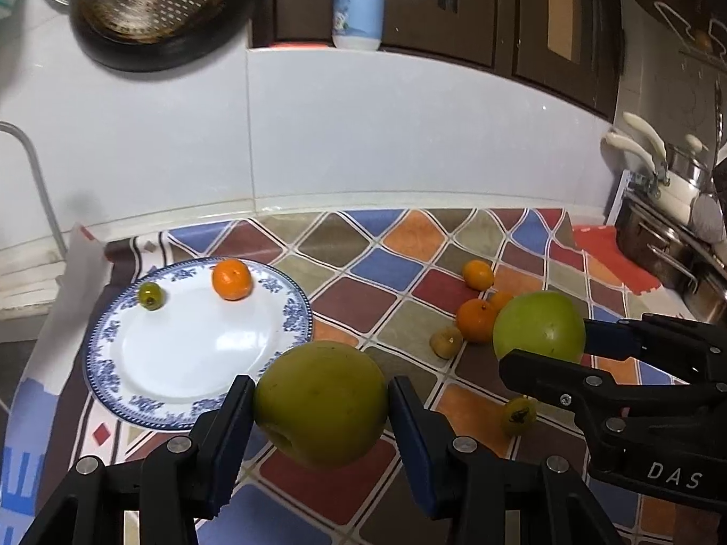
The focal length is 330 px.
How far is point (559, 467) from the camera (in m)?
0.059
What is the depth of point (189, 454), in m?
0.072
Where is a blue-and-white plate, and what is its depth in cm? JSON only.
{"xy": [163, 366], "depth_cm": 25.2}
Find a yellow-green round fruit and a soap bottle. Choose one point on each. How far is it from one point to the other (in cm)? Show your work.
Yellow-green round fruit: pixel (320, 402), depth: about 10.0 cm
Soap bottle: pixel (352, 22), depth: about 27.3 cm
Offset in the image plane: about 34.9 cm
Depth offset = 27.3 - 10.0 = 17.3 cm
Distance = sqrt(offset in the image plane^2 + depth offset^2) = sqrt(34.9^2 + 17.3^2) = 39.0 cm
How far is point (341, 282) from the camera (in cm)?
35.2
